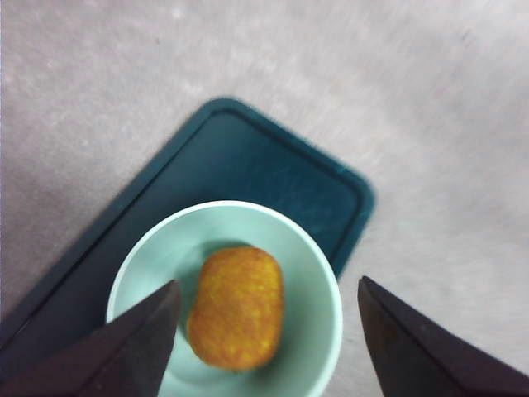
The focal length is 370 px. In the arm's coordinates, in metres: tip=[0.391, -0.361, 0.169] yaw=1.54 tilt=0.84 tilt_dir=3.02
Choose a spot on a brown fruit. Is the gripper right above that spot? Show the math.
Brown fruit: pixel (235, 318)
Going straight down, the gripper lands at: (257, 331)
Error right in the picture ≈ -0.012 m
Error up in the picture ≈ 0.007 m
Picture right, in the arm's axes = (cos(yaw), sin(yaw)) = (cos(1.54), sin(1.54)) = (0.031, 1.000)
Picture up, in the arm's axes = (-sin(yaw), cos(yaw)) = (-1.000, 0.031)
Move = error right · picture right + error up · picture up = -0.012 · (0.031, 1.000) + 0.007 · (-1.000, 0.031) = (-0.007, -0.012) m
Goal = tip + move = (0.391, -0.361) + (-0.007, -0.012) = (0.384, -0.373) m
Distance to move = √((-0.007)² + (-0.012)²) = 0.014 m
Lined up (within 0.02 m)? 0.014 < 0.02, so yes
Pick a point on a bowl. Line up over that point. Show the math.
Bowl: pixel (173, 250)
Going straight down, the gripper lands at: (257, 331)
Error right in the picture ≈ -0.052 m
Error up in the picture ≈ 0.049 m
Picture right, in the arm's axes = (cos(yaw), sin(yaw)) = (cos(1.54), sin(1.54)) = (0.031, 1.000)
Picture up, in the arm's axes = (-sin(yaw), cos(yaw)) = (-1.000, 0.031)
Move = error right · picture right + error up · picture up = -0.052 · (0.031, 1.000) + 0.049 · (-1.000, 0.031) = (-0.051, -0.050) m
Goal = tip + move = (0.391, -0.361) + (-0.051, -0.050) = (0.340, -0.411) m
Distance to move = √((-0.051)² + (-0.050)²) = 0.071 m
Lined up to begin with (within 0.02 m)? 0.071 ≥ 0.02, so no
